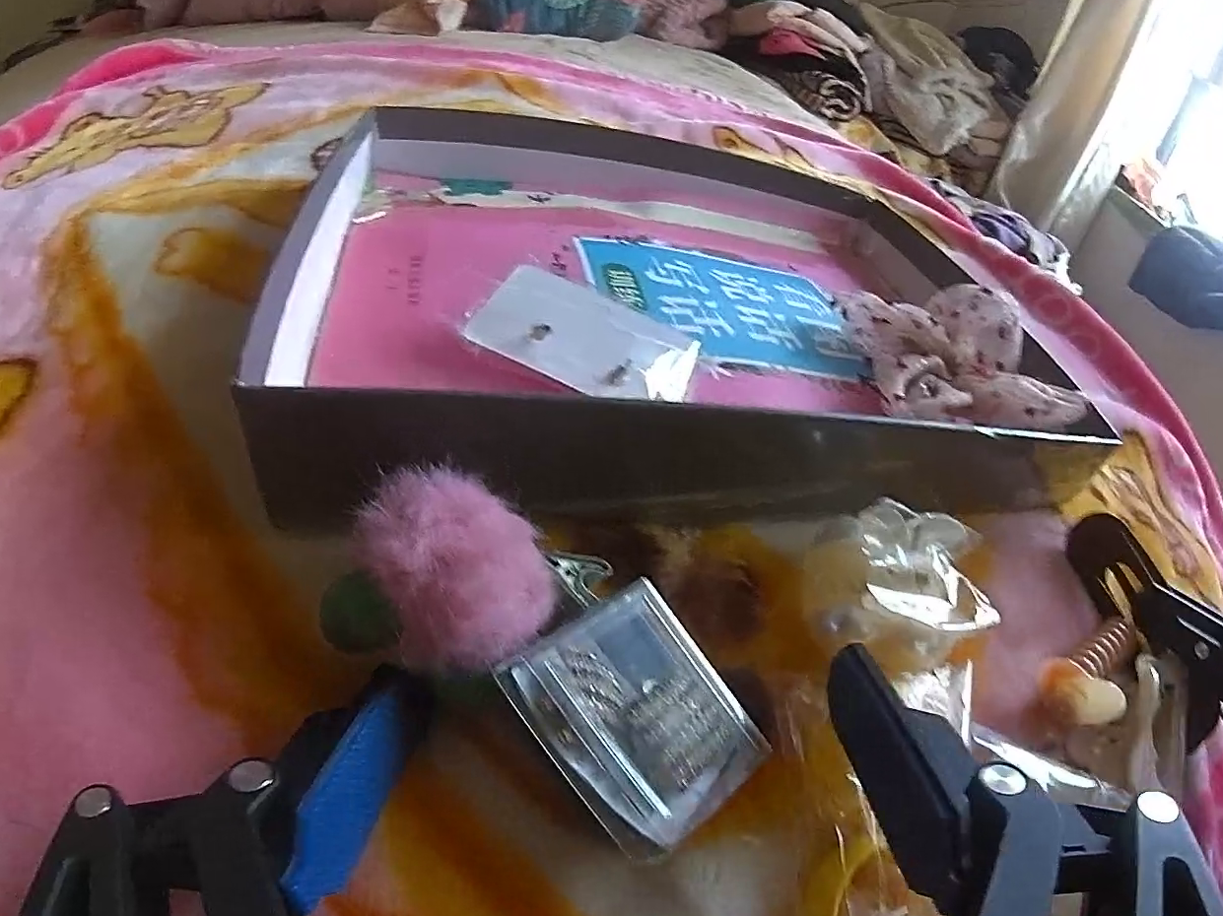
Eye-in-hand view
the pink pompom at (452, 578) measured width: 28 mm
the dark shallow box at (644, 455) compared to the dotted fabric scrunchie at (949, 357), nearer: the dark shallow box
distant one of the pink pompom at (452, 578), the earring card at (576, 342): the earring card
